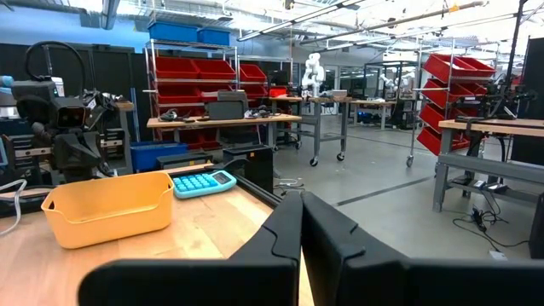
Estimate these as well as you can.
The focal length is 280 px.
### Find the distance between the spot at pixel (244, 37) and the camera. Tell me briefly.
The camera is 5.3 m from the spot at pixel (244, 37).

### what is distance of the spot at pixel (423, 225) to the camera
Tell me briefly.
Roughly 2.4 m.

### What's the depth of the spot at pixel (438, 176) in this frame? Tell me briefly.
That's 2.6 m.

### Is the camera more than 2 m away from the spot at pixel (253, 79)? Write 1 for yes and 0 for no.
1

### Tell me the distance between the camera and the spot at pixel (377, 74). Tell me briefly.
It's about 5.7 m away.

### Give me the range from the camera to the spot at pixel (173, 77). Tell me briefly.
Approximately 3.5 m.

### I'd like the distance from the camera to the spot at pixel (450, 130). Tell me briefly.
Close to 2.5 m.

